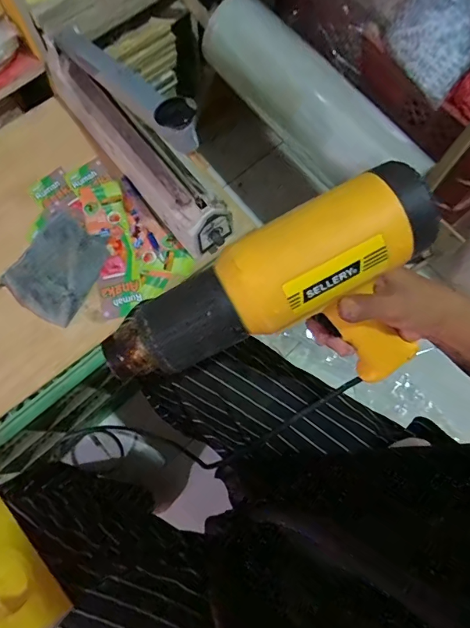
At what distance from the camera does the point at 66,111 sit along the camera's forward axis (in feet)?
2.320

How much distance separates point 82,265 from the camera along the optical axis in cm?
63.0

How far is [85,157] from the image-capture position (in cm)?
69.7

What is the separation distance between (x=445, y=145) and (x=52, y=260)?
761mm

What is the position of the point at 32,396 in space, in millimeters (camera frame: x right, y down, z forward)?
(-285, 116, 601)

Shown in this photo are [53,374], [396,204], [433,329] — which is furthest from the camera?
[53,374]

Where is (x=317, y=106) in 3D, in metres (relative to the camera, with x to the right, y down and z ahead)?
(0.139, -0.348, 0.720)

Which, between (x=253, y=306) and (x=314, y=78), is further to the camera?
(x=314, y=78)

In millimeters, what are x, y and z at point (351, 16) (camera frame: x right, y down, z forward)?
(209, -535, 770)

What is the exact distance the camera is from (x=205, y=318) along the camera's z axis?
280 millimetres

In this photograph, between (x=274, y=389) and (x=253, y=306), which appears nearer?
(x=253, y=306)

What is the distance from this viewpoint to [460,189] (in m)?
0.862

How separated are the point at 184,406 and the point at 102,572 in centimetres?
19.2

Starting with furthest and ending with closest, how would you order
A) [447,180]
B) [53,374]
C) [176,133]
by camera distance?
1. [447,180]
2. [53,374]
3. [176,133]

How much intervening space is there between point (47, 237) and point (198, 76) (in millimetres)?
506

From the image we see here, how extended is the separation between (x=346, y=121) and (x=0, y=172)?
57.5cm

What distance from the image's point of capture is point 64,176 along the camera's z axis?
0.679m

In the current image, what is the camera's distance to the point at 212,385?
0.506 metres

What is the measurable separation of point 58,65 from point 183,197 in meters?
0.303

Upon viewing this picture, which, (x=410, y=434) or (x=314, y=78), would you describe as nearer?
(x=410, y=434)

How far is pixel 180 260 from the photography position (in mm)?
641

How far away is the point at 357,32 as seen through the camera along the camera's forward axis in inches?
30.79

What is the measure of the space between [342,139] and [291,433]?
48.8 centimetres
